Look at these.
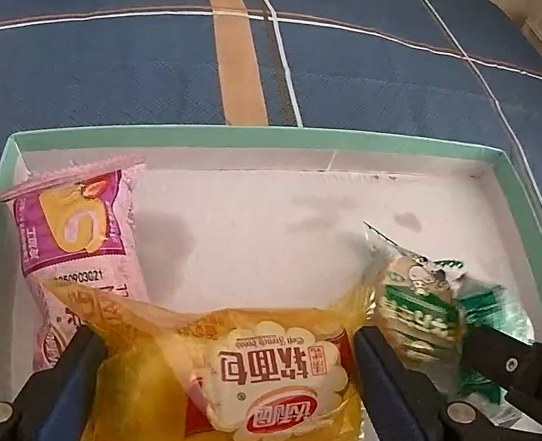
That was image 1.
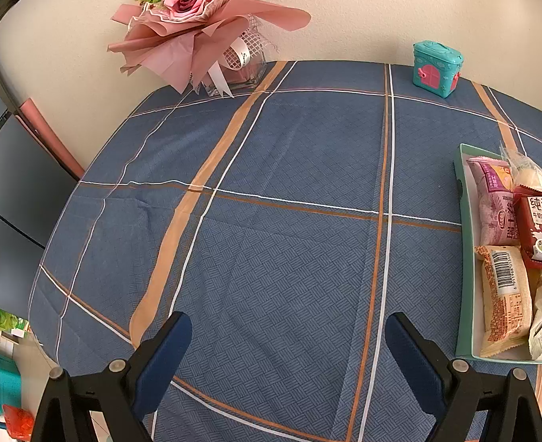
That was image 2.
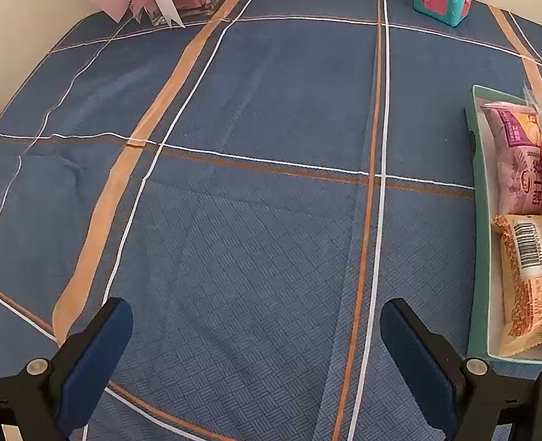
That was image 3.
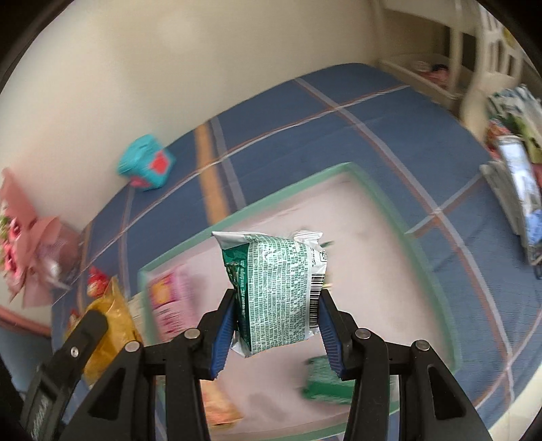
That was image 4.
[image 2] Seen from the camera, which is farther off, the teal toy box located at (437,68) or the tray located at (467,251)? teal toy box
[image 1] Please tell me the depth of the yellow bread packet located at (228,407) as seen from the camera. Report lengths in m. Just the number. 0.09
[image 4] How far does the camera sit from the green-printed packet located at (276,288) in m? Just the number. 0.10
